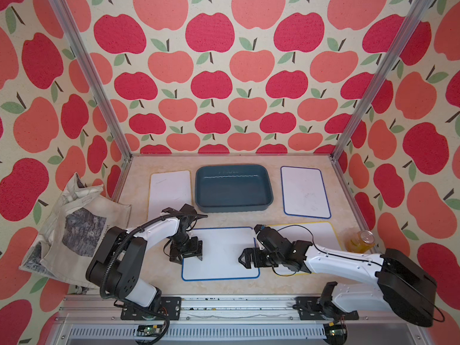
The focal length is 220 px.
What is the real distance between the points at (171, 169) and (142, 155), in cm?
23.5
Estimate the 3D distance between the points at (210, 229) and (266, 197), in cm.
30.8
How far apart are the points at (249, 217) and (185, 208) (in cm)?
33.6
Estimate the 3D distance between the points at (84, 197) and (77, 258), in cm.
22.4
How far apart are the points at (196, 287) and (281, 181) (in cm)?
63.7
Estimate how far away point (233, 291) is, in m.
0.794
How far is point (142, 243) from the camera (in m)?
0.465
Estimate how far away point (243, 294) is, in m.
0.789
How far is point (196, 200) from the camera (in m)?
0.954
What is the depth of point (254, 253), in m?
0.745
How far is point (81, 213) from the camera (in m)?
0.818
